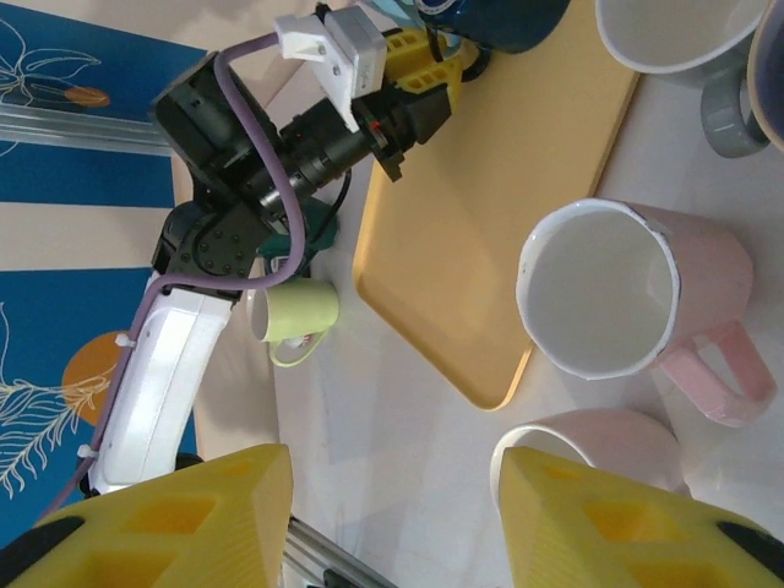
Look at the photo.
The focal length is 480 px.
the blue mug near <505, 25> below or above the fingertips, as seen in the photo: above
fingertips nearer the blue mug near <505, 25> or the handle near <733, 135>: the handle
